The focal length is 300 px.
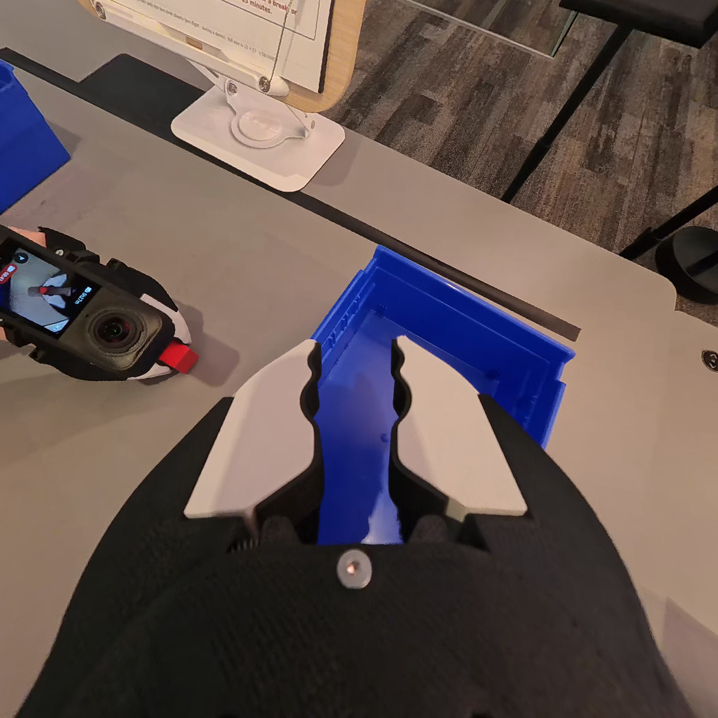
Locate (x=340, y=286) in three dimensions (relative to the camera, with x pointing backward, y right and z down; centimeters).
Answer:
(-39.5, -2.4, -9.5)

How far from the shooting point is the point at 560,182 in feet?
4.990

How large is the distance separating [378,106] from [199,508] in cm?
204.1

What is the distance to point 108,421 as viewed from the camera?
1.034 feet

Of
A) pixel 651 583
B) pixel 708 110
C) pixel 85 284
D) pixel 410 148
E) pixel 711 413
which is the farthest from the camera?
pixel 708 110

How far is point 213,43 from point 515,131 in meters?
1.886

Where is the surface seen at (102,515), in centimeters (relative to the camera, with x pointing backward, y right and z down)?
(-28.8, -24.6, 15.0)

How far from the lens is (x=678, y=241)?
53.19 inches

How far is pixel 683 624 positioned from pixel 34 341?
2.039 ft

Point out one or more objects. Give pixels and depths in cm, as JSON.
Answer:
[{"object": "matte grey worktop", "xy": [272, 241], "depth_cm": 40.5}, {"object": "wood-framed sign board", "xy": [334, 58], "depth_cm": 28.0}]

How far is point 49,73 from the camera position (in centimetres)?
46.0

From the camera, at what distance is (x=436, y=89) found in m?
1.678

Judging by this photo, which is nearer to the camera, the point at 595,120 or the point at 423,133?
the point at 423,133

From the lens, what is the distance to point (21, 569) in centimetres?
26.9

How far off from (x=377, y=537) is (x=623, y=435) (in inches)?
12.63

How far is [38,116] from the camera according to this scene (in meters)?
0.360

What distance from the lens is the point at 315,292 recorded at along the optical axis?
38.8 cm

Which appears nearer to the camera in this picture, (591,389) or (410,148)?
(591,389)
